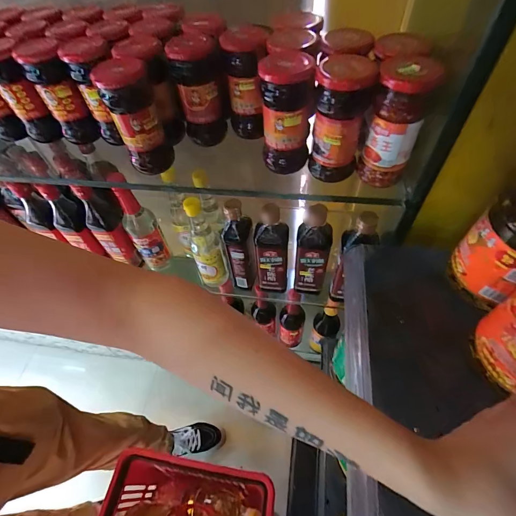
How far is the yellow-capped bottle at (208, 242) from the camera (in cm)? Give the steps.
Edges: (193, 196), (215, 288)
Real span ≈ 18.5 cm
Span in pixels = √((215 − 193)² + (288 − 196)²) = 95 px
Focal length ≈ 300 px
Depth = focal length × real span ÷ span in pixels = 300 × 18.5 ÷ 95 = 58.4 cm
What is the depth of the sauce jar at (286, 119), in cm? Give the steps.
Edges: (286, 50), (286, 174)
Real span ≈ 16.1 cm
Span in pixels = 174 − 50 = 124 px
Depth = focal length × real span ÷ span in pixels = 300 × 16.1 ÷ 124 = 39.0 cm
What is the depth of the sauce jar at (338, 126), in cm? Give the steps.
Edges: (349, 54), (338, 182)
Real span ≈ 16.0 cm
Span in pixels = √((349 − 338)² + (182 − 54)²) = 128 px
Depth = focal length × real span ÷ span in pixels = 300 × 16.0 ÷ 128 = 37.5 cm
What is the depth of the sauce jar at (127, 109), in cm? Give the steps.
Edges: (110, 58), (166, 171)
Real span ≈ 16.9 cm
Span in pixels = √((166 − 110)² + (171 − 58)²) = 126 px
Depth = focal length × real span ÷ span in pixels = 300 × 16.9 ÷ 126 = 40.2 cm
